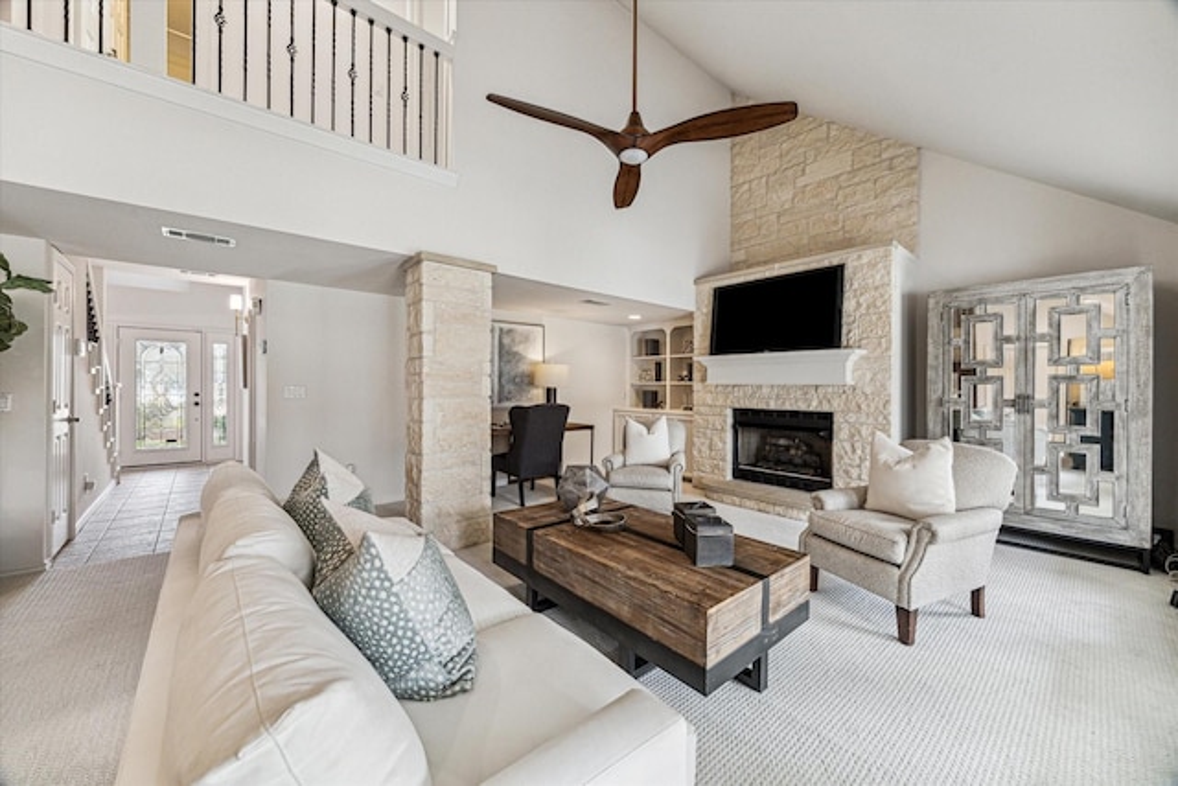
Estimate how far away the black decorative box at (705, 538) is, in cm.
194.7
